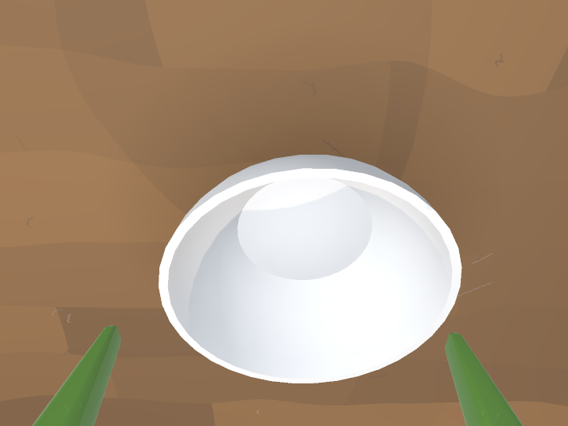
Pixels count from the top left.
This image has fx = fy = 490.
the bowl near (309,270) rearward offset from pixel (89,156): 30 mm
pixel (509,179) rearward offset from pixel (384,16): 36 mm
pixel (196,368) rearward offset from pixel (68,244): 51 mm
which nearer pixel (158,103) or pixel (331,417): pixel (158,103)
